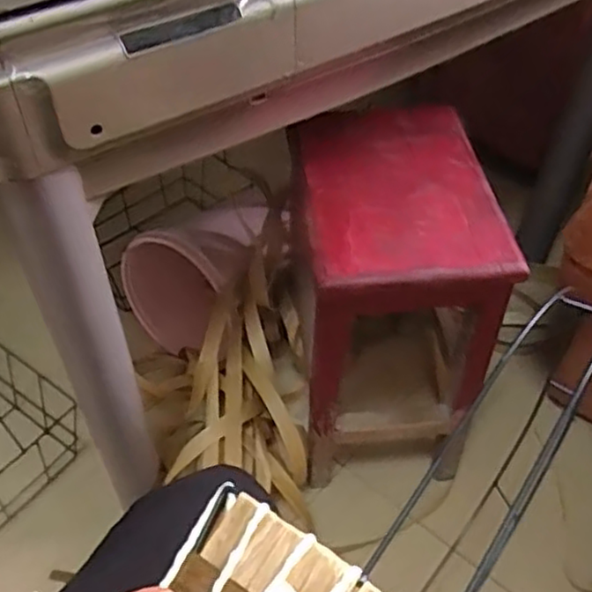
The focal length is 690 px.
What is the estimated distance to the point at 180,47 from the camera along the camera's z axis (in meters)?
0.52

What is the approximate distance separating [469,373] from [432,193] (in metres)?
0.23

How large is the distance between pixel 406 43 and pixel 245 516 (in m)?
0.51

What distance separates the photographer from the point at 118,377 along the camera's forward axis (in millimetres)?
821

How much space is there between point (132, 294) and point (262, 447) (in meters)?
0.41

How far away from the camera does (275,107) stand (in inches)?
25.42

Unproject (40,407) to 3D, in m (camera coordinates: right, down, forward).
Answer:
(-0.420, 0.184, 1.123)

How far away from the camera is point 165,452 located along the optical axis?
0.97m

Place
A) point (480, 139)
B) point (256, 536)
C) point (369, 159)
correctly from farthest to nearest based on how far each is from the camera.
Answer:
point (480, 139), point (369, 159), point (256, 536)

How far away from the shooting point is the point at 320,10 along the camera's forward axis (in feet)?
1.89

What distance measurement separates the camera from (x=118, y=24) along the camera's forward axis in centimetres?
48.8

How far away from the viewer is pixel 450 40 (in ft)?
2.44

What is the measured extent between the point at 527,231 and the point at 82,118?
37.15 inches

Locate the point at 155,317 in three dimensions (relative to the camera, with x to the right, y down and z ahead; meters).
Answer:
(-0.257, 0.040, 1.252)

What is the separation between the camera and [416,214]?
77.0 cm

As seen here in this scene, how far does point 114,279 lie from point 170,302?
112 mm

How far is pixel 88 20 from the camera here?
473mm

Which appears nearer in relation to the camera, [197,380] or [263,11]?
[263,11]

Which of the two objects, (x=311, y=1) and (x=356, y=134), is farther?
(x=356, y=134)

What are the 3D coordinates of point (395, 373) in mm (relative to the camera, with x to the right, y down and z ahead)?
(177, 138, 1214)

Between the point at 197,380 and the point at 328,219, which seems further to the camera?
the point at 197,380

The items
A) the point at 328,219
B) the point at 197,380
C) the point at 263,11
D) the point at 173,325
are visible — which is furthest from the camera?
the point at 173,325

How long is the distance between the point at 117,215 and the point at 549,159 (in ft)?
2.76
